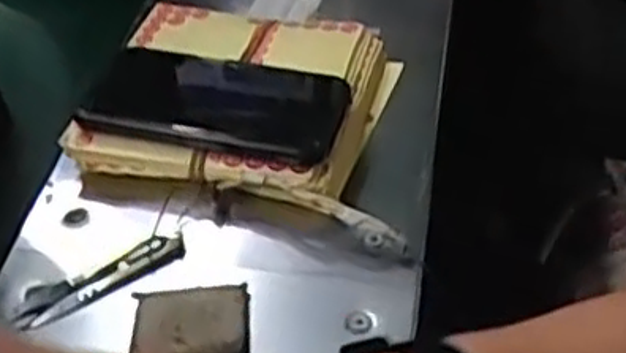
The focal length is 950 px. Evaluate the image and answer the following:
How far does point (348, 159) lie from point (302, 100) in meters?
0.05

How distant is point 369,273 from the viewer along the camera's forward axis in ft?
1.79

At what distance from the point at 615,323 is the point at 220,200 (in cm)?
28.1

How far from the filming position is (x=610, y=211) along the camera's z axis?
1.19 metres

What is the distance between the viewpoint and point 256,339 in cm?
52.5

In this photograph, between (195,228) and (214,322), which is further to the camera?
(195,228)

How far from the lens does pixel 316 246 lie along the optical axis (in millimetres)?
574

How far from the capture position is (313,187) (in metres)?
0.57

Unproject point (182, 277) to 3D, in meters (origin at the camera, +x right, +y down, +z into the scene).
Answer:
(-0.074, 0.057, 0.544)

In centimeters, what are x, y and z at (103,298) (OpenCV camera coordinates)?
(-11.5, 6.7, 53.0)

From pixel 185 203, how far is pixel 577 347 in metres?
0.30

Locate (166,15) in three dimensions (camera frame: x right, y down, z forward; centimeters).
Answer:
(-10.5, -11.6, 68.7)

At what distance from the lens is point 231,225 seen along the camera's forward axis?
0.59 meters

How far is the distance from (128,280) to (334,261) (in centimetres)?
11.8

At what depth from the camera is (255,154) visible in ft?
1.90

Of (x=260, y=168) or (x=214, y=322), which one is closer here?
(x=214, y=322)

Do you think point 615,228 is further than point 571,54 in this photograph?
Yes

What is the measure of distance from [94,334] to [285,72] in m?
0.21

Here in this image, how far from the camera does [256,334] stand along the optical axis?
0.53 meters

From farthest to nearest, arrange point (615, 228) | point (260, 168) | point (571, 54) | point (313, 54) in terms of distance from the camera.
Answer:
point (615, 228), point (571, 54), point (313, 54), point (260, 168)

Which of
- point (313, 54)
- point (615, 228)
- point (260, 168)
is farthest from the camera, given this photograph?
point (615, 228)

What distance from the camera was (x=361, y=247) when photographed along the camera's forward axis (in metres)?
0.57
